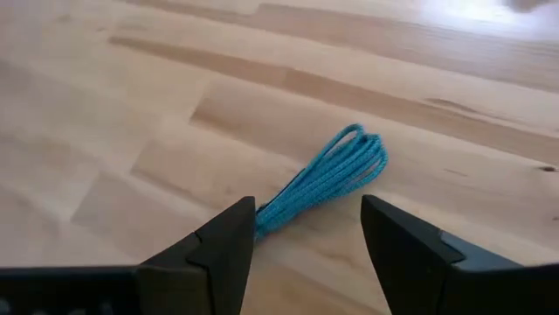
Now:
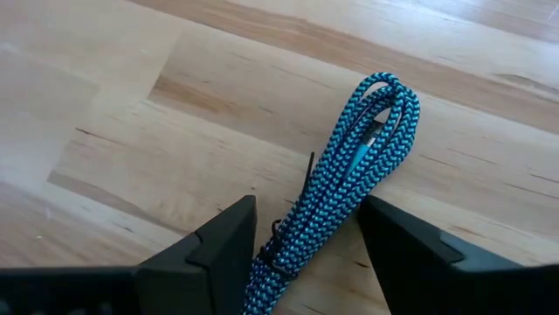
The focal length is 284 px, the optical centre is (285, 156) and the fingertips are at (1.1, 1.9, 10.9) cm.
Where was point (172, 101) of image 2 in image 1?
[204, 125]
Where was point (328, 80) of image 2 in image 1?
[308, 107]
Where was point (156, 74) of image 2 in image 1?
[194, 108]
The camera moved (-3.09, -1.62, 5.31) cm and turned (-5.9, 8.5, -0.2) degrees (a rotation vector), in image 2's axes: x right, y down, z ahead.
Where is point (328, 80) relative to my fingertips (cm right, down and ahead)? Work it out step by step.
Match in image 1: (308, 107)
Lens distortion: small
With the camera's turn undone = (308, 107) rotated by (5.9, -8.5, 0.2) degrees = (266, 76)
Shift in x = 266 - 328 = -62 px
Pixels from centre = 266 - 285 = -19 px
Depth = (focal length * move right - pixels from centre * move ahead) / shift = (284 * (-3.09) - (-19) * 5.31) / (-62) = (-877.56 - (-100.89)) / (-62) = -776.67 / (-62) = 12.5 cm
Right of the camera = (x - centre x) * depth / focal length = (328 - 285) * 12.5 / 284 = 1.9 cm
Down from the camera = (y - centre y) * depth / focal length = (80 - 156) * 12.5 / 284 = -3.3 cm
From the fingertips = (right, down, depth) - fingertips = (1.9, -3.3, 12.5) - (1.1, 1.9, 10.9) = (0.8, -5.2, 1.6) cm
Would closing now pinch that exact spot? no
